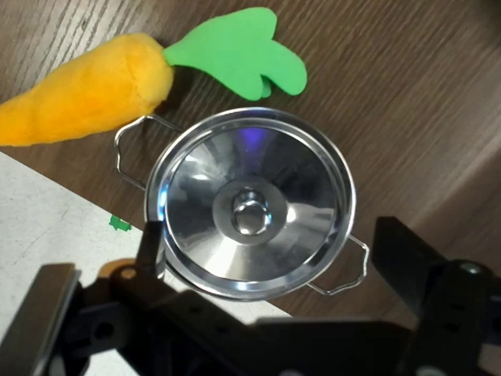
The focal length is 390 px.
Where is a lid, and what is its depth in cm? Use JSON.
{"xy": [200, 211], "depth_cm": 19.3}
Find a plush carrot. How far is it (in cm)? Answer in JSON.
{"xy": [78, 95], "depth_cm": 17.3}
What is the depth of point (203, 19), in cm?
19.2
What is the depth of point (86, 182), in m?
0.224
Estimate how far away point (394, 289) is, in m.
0.145
